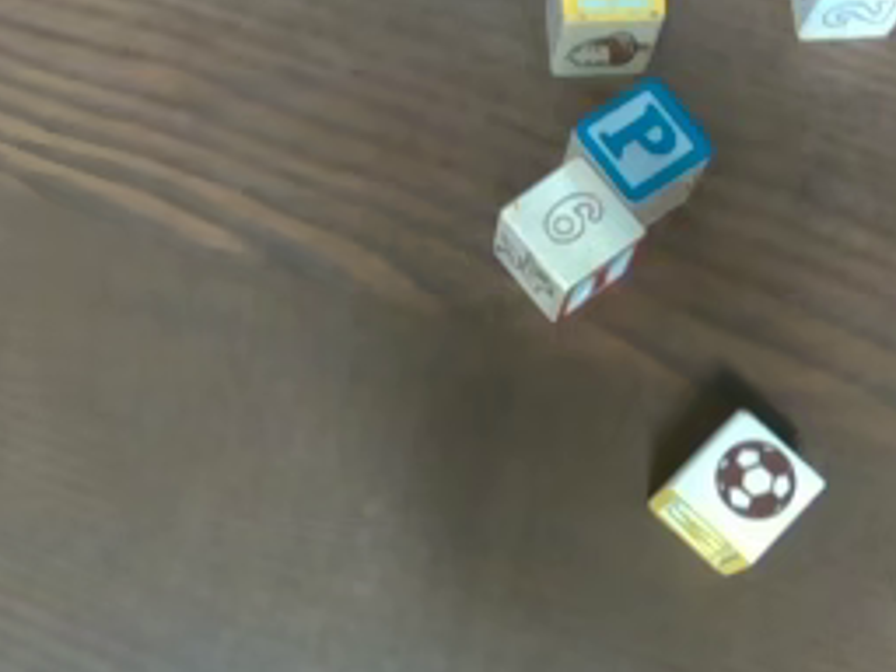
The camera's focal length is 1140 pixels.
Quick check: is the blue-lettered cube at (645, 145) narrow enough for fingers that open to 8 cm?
yes
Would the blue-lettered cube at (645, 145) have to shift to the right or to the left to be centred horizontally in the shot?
left
